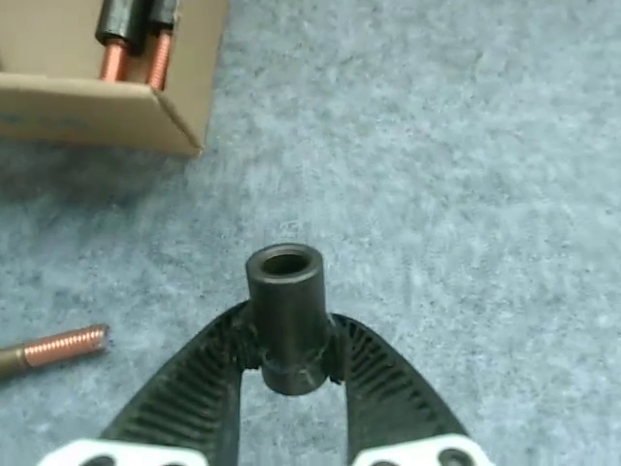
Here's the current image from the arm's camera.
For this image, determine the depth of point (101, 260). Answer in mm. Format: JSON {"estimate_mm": 168}
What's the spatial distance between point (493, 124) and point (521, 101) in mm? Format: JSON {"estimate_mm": 16}
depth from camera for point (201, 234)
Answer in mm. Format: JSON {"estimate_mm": 170}
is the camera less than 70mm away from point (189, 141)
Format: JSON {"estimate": false}
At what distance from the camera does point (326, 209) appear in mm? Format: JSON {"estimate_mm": 171}
